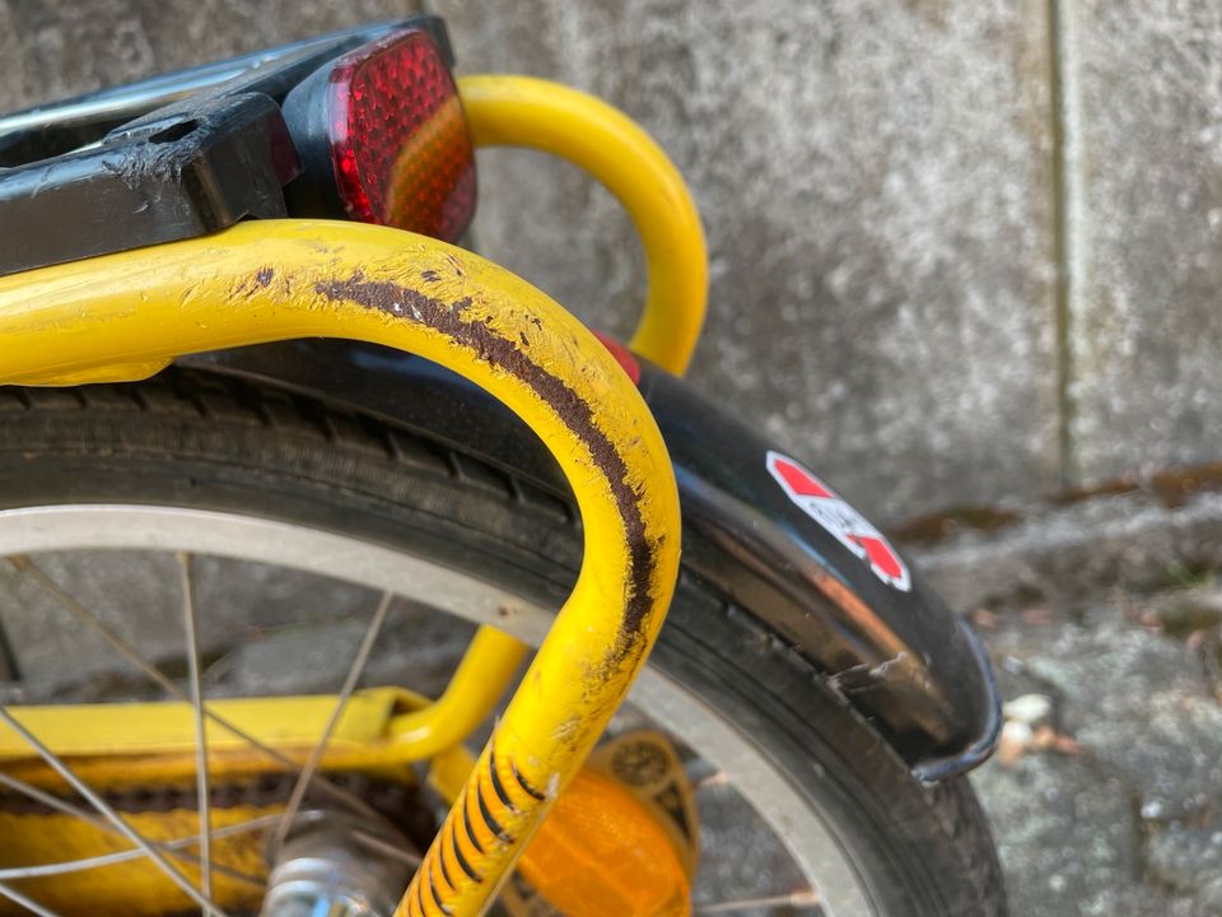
- What is the depth value of the reflector housing at x=401, y=136?
- About 15.5 in.
- Looking at this photo, what's the depth of the curved yellow tube at x=624, y=180?
- About 18.1 in.
- If I'm looking through this camera, how far away is the white sticker at x=839, y=520?
- About 17.0 in.
- How far back from the lens is the black rear mudguard at x=719, y=539?
- About 16.0 in.
- Along the viewing direction, how far away is the bicycle spoke at x=199, y=725?
- About 18.0 in.
- Distance from camera to the spot at x=443, y=264: does it exceed 17 in?
- No.
